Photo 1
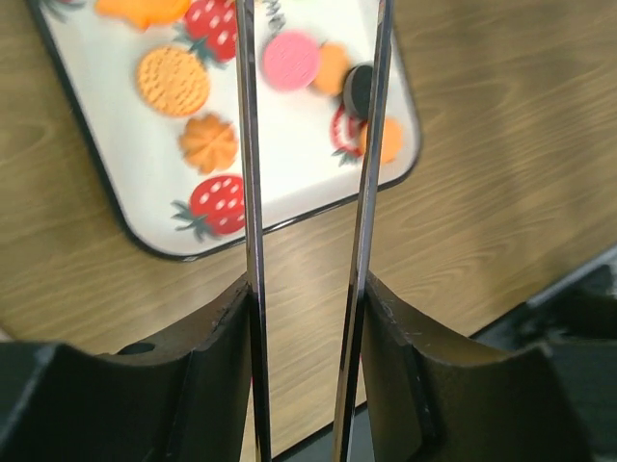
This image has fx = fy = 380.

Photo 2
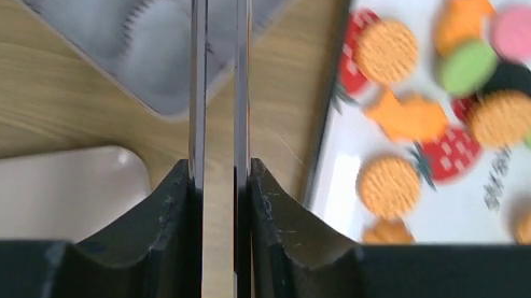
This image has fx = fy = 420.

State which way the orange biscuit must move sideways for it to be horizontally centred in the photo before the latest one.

right

